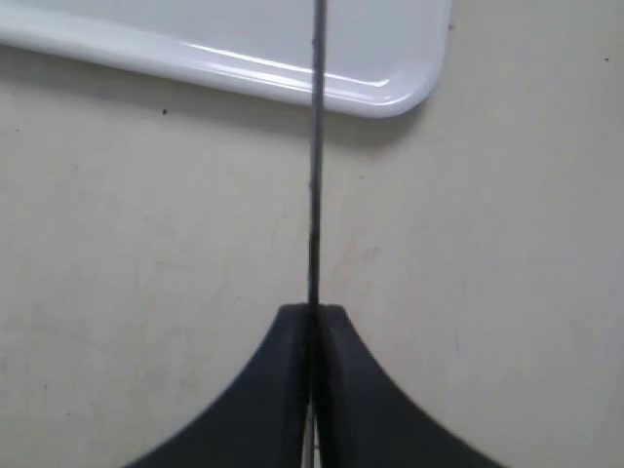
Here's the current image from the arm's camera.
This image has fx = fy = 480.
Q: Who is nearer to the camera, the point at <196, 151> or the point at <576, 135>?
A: The point at <196, 151>.
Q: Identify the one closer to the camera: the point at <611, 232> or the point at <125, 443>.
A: The point at <125, 443>.
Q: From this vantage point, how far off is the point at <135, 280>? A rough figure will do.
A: ~0.20m.
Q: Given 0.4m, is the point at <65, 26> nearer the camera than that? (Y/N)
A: Y.
